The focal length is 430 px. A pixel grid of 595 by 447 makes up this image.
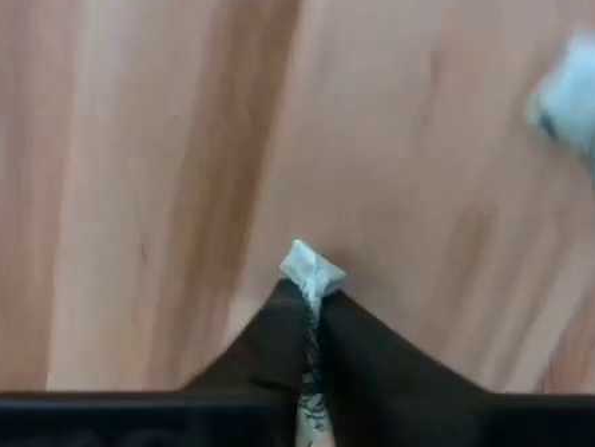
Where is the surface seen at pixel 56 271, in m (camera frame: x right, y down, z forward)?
(-0.057, 0.011, 0.099)

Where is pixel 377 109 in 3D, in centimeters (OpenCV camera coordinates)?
(1.7, -2.4, 9.3)

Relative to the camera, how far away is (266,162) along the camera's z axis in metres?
0.10

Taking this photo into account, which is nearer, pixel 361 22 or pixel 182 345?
pixel 361 22

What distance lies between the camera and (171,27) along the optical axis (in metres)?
0.08

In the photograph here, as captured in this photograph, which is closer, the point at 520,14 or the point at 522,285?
the point at 520,14

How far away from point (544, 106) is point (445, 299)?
1.92 inches

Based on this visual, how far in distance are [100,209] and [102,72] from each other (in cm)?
2.9

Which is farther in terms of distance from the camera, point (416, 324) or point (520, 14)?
point (416, 324)

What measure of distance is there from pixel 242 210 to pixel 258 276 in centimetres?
1.7

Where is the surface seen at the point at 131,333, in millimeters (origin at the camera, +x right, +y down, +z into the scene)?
(-42, 28, 106)

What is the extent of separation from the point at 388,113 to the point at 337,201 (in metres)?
0.02

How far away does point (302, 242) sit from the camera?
99mm

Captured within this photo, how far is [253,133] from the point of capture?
0.304 feet

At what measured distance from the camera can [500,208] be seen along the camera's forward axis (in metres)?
0.10

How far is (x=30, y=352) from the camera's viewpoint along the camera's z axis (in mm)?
105

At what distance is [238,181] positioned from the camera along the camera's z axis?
0.314 ft

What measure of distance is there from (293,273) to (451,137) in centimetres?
4.6

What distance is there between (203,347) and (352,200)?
0.173ft

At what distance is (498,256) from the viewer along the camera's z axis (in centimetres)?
10.7

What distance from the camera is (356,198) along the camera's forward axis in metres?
0.10
